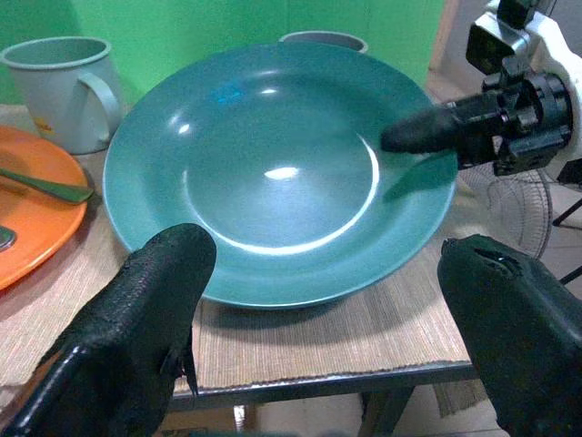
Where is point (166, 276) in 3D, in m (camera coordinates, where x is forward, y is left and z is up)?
(0.073, 0.025, -0.011)

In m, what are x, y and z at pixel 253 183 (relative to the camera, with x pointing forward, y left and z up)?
(0.259, 0.027, 0.025)

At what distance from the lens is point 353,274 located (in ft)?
0.63

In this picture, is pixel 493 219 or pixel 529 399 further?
pixel 493 219

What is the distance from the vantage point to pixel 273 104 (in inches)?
11.30

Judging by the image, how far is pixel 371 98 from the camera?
0.883 ft

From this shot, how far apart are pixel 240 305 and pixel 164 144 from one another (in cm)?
14.6

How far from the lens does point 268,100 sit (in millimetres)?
287

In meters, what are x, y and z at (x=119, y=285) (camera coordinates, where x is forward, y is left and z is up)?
(0.067, 0.031, -0.012)

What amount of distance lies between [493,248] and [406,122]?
16.1 cm

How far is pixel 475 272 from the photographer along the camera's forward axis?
0.275 ft

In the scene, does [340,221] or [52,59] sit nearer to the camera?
[340,221]

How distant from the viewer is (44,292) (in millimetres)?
205

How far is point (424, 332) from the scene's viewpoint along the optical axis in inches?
7.74

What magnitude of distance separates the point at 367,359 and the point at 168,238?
0.447 feet

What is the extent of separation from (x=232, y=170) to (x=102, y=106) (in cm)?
11.1

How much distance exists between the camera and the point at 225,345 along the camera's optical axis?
188 millimetres

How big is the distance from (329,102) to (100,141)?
0.19 meters

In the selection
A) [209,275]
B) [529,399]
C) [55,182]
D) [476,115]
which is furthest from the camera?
[55,182]

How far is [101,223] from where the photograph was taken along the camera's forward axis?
0.806ft

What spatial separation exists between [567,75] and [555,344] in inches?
7.49

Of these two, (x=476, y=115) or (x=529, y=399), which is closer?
(x=529, y=399)

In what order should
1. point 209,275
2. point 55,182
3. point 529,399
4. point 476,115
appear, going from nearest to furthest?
point 529,399 → point 209,275 → point 476,115 → point 55,182
